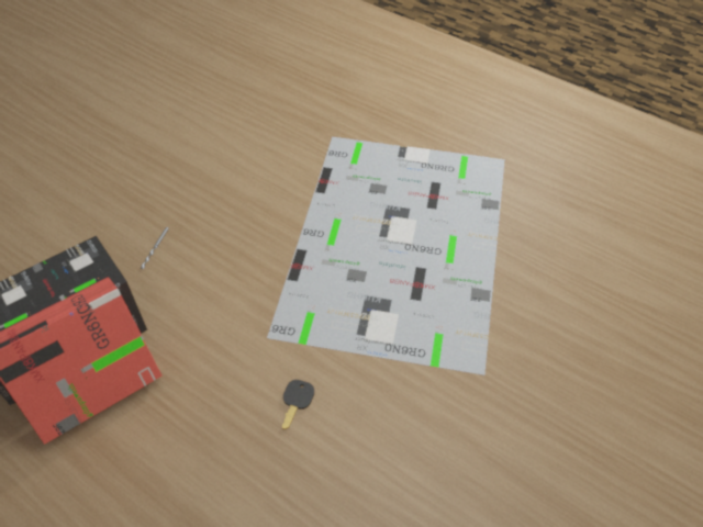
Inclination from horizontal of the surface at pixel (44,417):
66°
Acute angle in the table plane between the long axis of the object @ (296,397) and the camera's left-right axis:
71°
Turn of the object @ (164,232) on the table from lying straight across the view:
73°
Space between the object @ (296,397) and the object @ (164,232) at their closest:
0.209 meters
